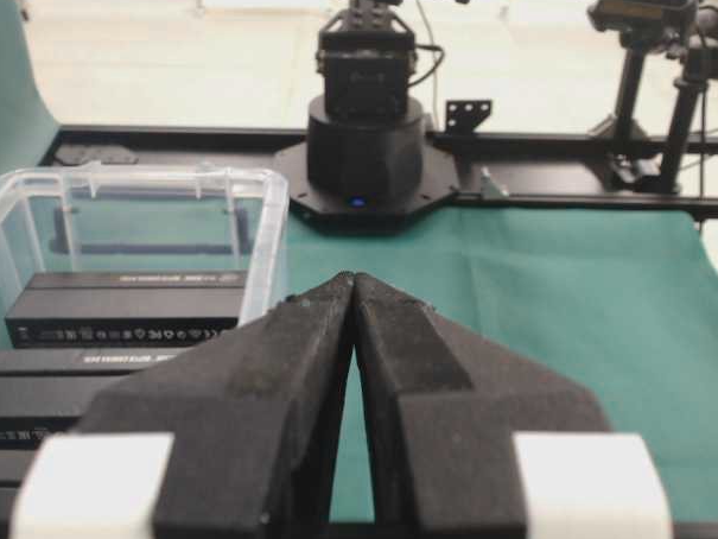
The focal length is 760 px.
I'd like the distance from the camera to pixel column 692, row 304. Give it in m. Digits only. 0.58
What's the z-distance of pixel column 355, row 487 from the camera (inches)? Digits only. 16
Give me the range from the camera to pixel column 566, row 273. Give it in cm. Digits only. 61
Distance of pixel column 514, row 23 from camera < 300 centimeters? No
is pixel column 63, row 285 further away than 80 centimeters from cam No
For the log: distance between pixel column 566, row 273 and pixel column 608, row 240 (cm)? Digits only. 7
